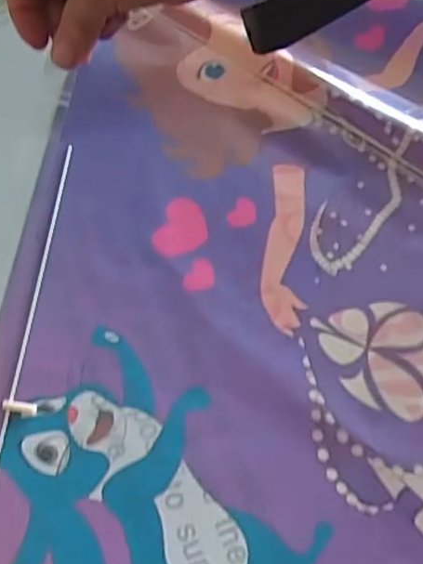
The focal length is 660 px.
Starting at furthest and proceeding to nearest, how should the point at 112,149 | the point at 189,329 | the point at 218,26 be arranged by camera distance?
the point at 218,26 > the point at 112,149 > the point at 189,329

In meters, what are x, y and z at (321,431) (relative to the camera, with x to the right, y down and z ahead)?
(0.056, 0.077, 0.359)

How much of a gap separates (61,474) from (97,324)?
0.08m

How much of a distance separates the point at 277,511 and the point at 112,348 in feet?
0.39

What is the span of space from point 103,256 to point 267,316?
102 millimetres

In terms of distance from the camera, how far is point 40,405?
345mm

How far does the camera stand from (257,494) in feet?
1.12

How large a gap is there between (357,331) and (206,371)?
9.1cm

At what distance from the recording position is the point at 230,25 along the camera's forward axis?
0.48 m

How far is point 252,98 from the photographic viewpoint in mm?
455

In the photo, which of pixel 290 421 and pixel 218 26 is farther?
pixel 218 26

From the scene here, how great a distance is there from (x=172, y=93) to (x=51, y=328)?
189 mm

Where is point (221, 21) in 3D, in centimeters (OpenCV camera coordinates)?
(0.8, -19.5, 48.1)

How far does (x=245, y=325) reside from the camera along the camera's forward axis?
0.38 metres

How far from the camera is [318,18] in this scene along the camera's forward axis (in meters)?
0.35

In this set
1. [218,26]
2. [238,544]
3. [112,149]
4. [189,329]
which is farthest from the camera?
[218,26]

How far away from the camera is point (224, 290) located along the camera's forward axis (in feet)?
1.27

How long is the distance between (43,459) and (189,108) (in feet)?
0.81

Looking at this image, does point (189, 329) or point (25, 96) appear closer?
point (189, 329)

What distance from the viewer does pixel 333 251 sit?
410 mm

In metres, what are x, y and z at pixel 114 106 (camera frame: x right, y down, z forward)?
(-0.066, -0.120, 0.440)

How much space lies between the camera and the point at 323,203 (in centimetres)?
42.4
